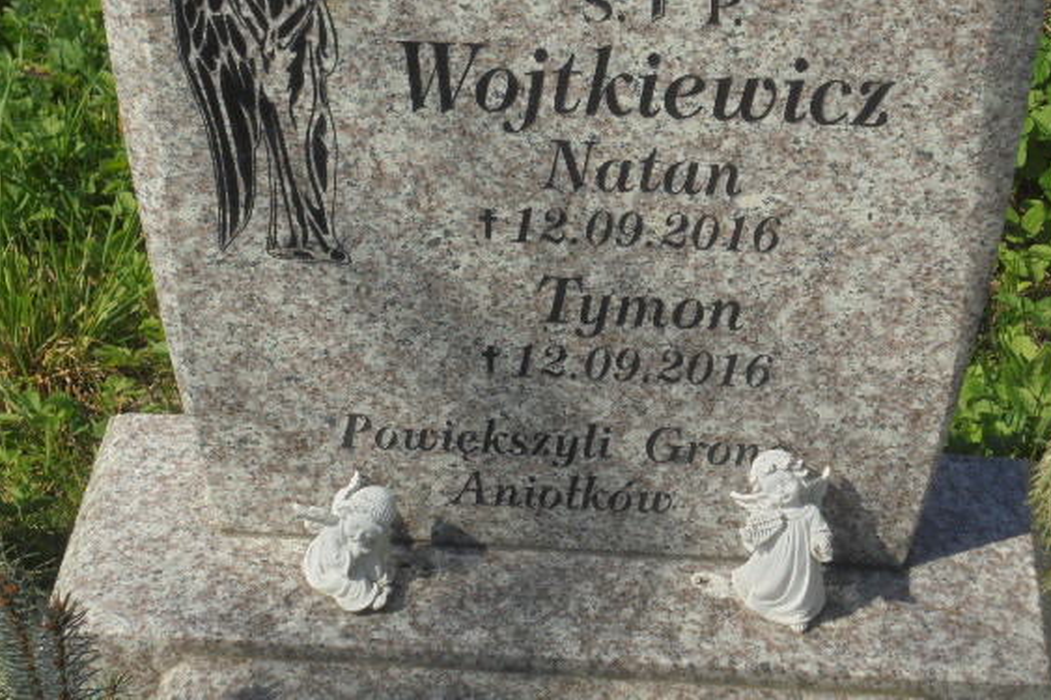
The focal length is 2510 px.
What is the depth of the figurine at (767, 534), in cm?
143.8
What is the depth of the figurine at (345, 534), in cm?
145.6
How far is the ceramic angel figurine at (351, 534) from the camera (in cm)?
145.6
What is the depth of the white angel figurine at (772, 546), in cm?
143.8
